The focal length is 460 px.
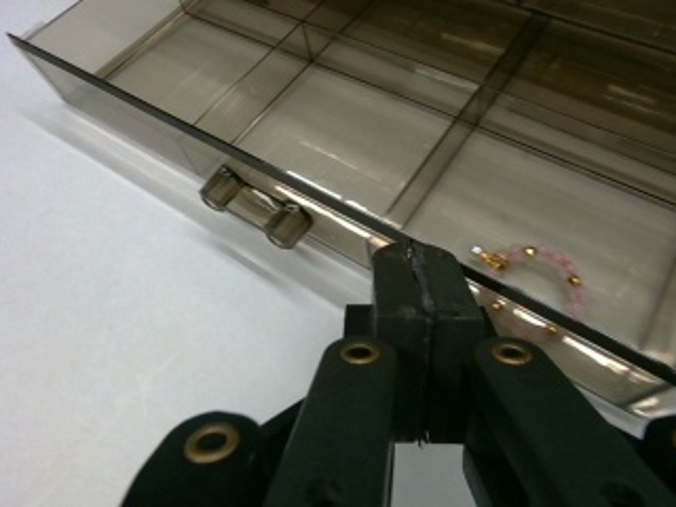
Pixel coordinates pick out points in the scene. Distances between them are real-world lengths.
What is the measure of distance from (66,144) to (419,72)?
13.7cm

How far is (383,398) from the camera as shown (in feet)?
0.188

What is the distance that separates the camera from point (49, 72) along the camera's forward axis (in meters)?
0.173

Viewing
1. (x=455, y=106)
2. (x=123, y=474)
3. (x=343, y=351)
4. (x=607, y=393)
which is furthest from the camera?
(x=455, y=106)

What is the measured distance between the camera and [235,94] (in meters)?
0.183

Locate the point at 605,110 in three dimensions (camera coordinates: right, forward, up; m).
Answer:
(0.093, 0.153, 0.050)

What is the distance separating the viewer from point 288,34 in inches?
7.75

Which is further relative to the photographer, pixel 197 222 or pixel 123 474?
pixel 197 222

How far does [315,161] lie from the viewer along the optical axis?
0.160m

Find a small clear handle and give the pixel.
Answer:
(254, 205)

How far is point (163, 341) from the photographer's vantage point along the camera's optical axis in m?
0.133

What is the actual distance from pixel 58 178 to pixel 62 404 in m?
0.085

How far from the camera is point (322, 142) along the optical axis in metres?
0.164

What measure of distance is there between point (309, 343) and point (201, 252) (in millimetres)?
47

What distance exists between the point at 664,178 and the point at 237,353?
0.141 metres

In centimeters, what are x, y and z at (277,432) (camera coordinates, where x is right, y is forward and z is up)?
(-0.8, 6.2, -2.4)

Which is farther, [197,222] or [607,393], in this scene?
[197,222]

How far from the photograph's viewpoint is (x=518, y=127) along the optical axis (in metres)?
0.156
